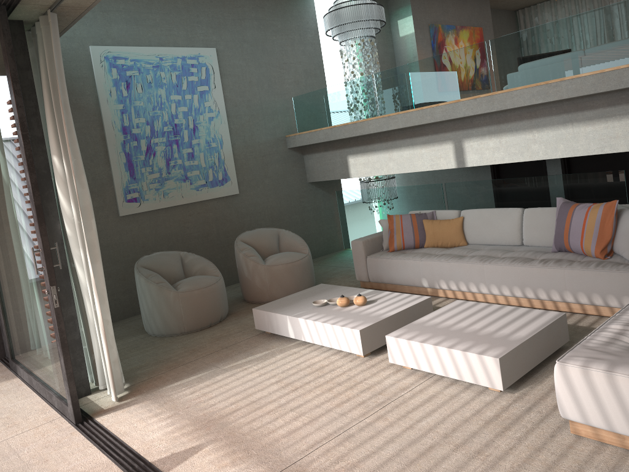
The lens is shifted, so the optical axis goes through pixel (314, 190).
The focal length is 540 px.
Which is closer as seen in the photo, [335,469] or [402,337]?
[335,469]

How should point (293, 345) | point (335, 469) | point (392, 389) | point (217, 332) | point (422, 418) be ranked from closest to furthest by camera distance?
point (335, 469) < point (422, 418) < point (392, 389) < point (293, 345) < point (217, 332)

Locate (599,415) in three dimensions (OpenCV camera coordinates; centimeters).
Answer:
(136, 107, 259)

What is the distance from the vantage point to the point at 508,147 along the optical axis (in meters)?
5.91

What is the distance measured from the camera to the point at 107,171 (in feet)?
21.4

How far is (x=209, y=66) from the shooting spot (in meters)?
7.45

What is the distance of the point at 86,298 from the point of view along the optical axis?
4.28 meters

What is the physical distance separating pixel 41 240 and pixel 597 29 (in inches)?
196

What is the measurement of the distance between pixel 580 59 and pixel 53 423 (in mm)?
5417

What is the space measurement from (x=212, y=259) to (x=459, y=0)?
708 cm

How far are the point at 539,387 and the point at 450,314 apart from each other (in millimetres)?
923

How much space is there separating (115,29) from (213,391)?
468cm

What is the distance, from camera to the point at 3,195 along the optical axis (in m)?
4.41

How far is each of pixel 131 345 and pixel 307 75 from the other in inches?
196

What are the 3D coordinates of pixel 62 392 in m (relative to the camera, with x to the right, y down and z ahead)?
(-1.84, 1.48, 3.98)

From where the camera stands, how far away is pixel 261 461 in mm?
2957

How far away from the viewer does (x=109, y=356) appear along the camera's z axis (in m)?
4.05

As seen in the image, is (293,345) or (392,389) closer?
(392,389)

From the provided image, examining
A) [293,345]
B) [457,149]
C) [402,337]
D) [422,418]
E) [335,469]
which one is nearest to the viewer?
[335,469]

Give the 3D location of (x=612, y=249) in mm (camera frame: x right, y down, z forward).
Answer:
(2494, 497, 4539)

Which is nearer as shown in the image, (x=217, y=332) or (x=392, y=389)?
(x=392, y=389)

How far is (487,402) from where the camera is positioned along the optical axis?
3.23 meters

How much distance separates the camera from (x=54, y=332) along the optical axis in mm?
3794
